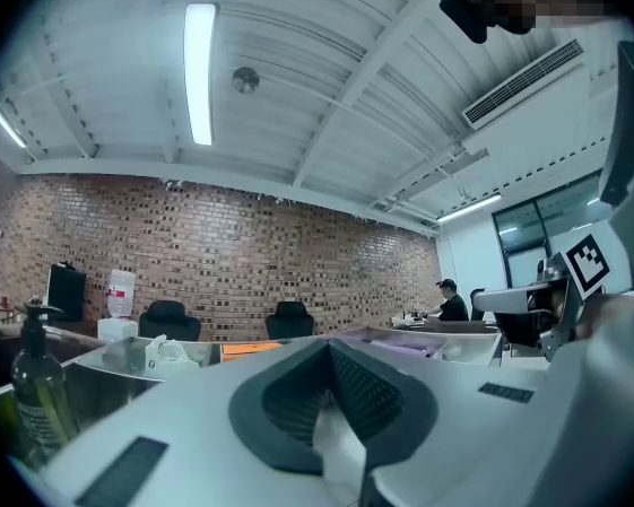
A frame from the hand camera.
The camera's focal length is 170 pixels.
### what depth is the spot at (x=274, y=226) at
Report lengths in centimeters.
305

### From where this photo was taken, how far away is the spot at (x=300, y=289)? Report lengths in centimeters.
289

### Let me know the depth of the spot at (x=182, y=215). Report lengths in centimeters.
246

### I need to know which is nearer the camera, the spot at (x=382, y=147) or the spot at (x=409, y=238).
spot at (x=382, y=147)

